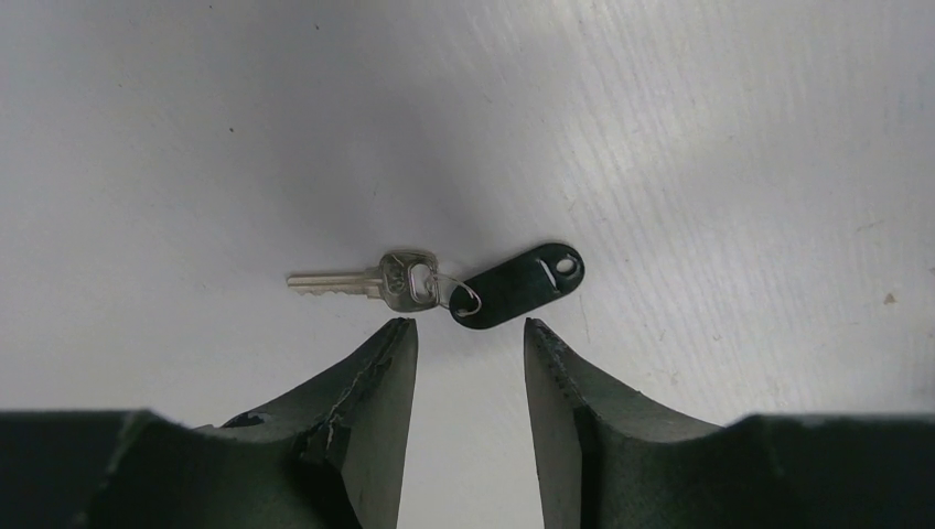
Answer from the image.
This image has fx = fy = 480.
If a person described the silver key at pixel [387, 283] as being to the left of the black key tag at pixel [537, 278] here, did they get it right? yes
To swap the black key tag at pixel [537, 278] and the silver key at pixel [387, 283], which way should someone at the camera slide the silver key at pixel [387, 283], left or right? right
